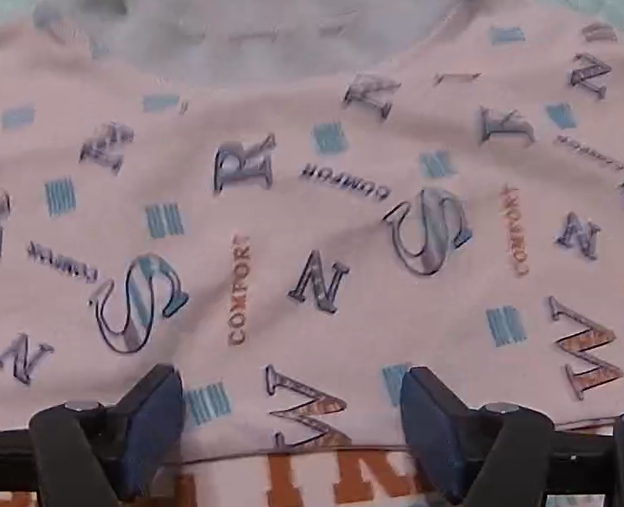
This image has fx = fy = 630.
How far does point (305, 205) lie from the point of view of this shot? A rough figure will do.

193 mm

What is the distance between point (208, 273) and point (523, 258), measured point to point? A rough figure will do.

98 mm

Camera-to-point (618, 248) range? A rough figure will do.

195 mm

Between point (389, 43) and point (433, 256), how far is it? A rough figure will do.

92 mm

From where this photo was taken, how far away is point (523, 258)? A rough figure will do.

190 mm

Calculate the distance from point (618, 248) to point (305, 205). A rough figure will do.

107 mm

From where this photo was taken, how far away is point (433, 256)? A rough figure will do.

189 mm

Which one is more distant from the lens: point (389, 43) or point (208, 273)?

point (389, 43)

